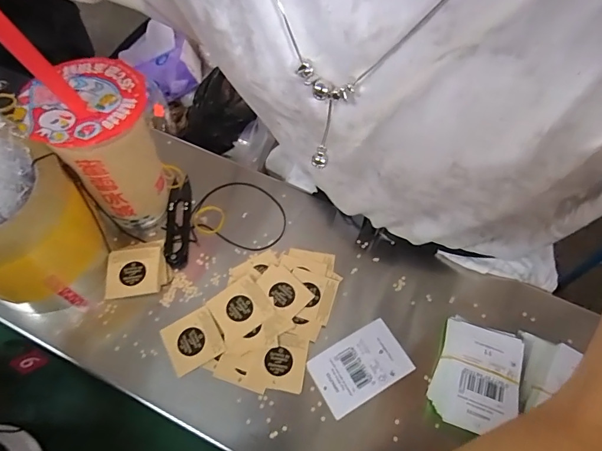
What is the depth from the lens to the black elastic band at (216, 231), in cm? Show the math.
Opposite edges: (193, 216), (286, 216)
Real size parallel to the image plane ≈ 9.5 cm
Apparent size = 286 - 193 = 93 px
Focal length ≈ 390 px
Depth = focal length * real size / apparent size = 390 * 9.5 / 93 = 39.8 cm
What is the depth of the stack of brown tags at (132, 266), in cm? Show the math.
Opposite edges: (106, 271), (167, 271)
Real size parallel to the image plane ≈ 5.5 cm
Apparent size = 167 - 106 = 61 px
Depth = focal length * real size / apparent size = 390 * 5.5 / 61 = 35.2 cm
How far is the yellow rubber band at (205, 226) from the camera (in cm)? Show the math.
Opposite edges: (191, 219), (225, 219)
Real size parallel to the image plane ≈ 3.3 cm
Apparent size = 225 - 191 = 34 px
Depth = focal length * real size / apparent size = 390 * 3.3 / 34 = 37.9 cm
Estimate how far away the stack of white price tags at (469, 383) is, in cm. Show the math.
Opposite edges: (493, 330), (464, 430)
Real size parallel to the image plane ≈ 8.1 cm
Apparent size = sqrt((493 - 464)^2 + (430 - 330)^2) = 104 px
Depth = focal length * real size / apparent size = 390 * 8.1 / 104 = 30.4 cm
